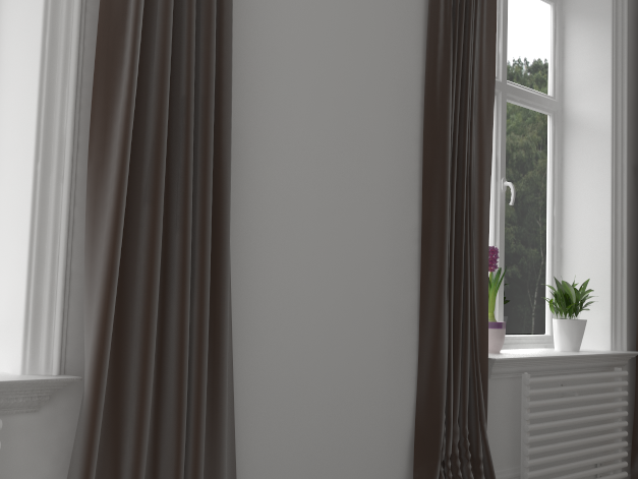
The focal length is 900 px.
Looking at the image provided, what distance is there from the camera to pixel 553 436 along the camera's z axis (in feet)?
12.6

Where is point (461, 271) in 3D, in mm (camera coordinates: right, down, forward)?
(547, 121, 3461)

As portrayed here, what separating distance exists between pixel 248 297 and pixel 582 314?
2449 mm

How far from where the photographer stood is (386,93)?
3.28 meters

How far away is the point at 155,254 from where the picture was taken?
2343mm

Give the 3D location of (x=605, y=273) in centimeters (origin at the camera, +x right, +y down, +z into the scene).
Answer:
(146, 17, 457)

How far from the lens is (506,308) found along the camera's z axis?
4.45 meters

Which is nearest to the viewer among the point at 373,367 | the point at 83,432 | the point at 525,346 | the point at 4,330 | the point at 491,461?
the point at 83,432

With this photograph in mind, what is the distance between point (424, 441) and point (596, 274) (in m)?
1.75

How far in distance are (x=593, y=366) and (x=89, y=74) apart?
113 inches

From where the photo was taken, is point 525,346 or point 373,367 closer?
point 373,367

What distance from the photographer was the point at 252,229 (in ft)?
9.21

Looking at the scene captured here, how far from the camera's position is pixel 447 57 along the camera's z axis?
341 centimetres

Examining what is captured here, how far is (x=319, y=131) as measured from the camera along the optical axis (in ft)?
9.93

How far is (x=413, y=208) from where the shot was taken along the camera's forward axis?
11.1 ft

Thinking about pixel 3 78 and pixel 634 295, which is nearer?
pixel 3 78

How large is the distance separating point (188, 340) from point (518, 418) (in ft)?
6.37

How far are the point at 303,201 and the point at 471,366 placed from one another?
39.8 inches

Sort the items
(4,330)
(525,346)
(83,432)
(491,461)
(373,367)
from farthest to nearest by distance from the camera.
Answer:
(525,346)
(491,461)
(373,367)
(4,330)
(83,432)

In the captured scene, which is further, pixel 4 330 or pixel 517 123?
pixel 517 123

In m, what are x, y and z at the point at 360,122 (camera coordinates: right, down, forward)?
(0.15, -0.41, 3.18)

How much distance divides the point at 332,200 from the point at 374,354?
1.89 ft

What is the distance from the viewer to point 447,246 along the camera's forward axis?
336 cm
